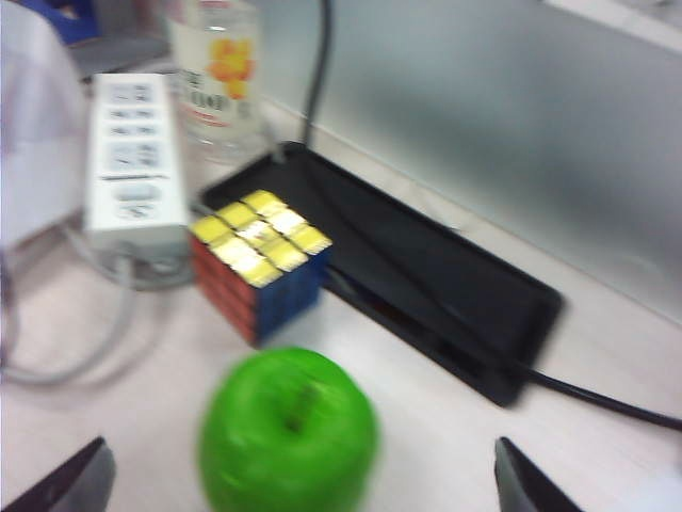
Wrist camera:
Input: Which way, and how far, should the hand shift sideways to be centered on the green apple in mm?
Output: 15 mm to the left
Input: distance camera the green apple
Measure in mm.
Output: 193 mm
